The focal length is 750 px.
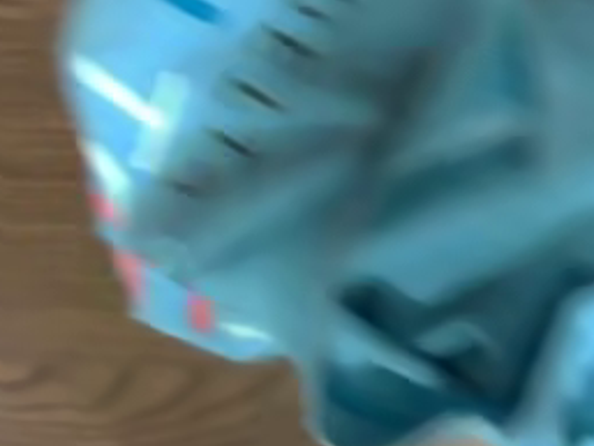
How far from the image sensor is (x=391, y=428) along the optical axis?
0.22 meters

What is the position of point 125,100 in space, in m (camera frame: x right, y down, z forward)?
(-0.043, -0.032, 0.209)

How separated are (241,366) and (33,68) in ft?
0.43

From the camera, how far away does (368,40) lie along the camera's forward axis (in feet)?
0.60

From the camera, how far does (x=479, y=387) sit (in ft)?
0.73

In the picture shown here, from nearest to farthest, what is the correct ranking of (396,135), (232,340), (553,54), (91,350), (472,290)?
(553,54), (396,135), (472,290), (232,340), (91,350)

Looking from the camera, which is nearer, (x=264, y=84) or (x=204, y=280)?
(x=264, y=84)

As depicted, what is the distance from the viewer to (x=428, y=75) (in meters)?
0.18

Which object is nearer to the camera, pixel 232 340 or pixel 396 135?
pixel 396 135

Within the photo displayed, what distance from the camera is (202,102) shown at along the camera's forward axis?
0.663 feet

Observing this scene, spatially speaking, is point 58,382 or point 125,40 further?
point 58,382

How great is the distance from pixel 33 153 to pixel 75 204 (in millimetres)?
22

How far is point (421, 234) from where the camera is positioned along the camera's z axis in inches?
7.66

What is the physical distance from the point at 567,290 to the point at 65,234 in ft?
0.62

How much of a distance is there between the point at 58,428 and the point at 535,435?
220 mm

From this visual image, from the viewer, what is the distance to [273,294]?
0.22 metres

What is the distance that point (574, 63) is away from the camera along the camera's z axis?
16.0 centimetres

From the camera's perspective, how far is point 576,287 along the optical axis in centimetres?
20.5

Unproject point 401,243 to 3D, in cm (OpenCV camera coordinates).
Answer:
(2.8, 0.5, 19.7)

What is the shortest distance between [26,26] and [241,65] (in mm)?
108

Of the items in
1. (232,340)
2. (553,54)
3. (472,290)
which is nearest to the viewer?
(553,54)

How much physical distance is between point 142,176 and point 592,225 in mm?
123

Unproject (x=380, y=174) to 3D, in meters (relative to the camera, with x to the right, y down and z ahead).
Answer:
(0.021, -0.012, 0.189)
